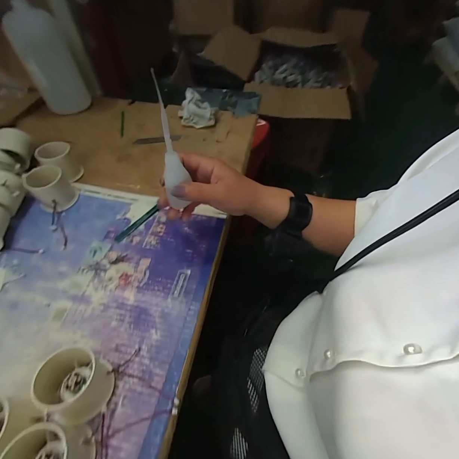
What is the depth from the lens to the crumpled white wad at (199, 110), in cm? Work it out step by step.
Edges: (191, 87), (191, 127)
Actual size across the view: about 8.7 cm
Apparent size = 127 - 87 = 40 px
Focal length: about 250 px
Distance = focal length * actual size / apparent size = 250 * 8.7 / 40 = 54.4 cm
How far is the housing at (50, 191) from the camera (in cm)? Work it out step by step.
Edges: (33, 168), (66, 209)
Actual size across the view: about 8.3 cm
Apparent size = sqrt((66 - 33)^2 + (209 - 168)^2) = 53 px
Distance = focal length * actual size / apparent size = 250 * 8.3 / 53 = 39.2 cm
